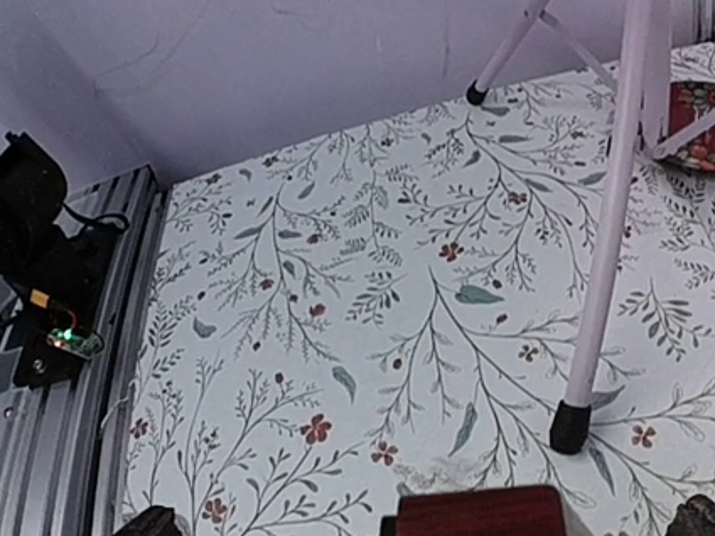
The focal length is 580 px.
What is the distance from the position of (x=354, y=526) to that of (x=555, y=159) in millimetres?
340

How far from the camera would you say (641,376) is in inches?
11.53

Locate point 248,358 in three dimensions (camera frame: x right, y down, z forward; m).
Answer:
(-0.075, 0.061, 0.385)

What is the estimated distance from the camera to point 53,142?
0.621m

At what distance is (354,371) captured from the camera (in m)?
0.355

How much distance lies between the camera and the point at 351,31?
23.18 inches

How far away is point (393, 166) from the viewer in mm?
515

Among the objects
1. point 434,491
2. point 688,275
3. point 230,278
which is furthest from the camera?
point 230,278

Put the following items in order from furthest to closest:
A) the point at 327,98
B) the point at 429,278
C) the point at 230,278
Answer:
the point at 327,98, the point at 230,278, the point at 429,278

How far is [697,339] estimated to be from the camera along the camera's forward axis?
29.7 cm

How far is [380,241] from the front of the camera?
441 millimetres

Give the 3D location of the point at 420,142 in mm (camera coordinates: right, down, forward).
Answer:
(59, -119, 535)

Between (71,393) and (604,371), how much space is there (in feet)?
1.245

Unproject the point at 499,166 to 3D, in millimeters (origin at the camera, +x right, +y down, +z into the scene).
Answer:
(121, -87, 474)

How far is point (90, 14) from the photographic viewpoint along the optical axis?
1.750ft

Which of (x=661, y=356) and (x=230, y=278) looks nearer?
(x=661, y=356)

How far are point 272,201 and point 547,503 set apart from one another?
18.58 inches

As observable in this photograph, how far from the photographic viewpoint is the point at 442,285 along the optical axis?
1.277 ft

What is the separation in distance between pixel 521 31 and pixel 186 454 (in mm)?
408

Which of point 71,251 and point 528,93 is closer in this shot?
point 71,251

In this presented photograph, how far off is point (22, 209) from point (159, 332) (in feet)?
0.476

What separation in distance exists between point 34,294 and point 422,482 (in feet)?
1.068

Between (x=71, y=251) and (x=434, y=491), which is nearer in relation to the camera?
(x=434, y=491)
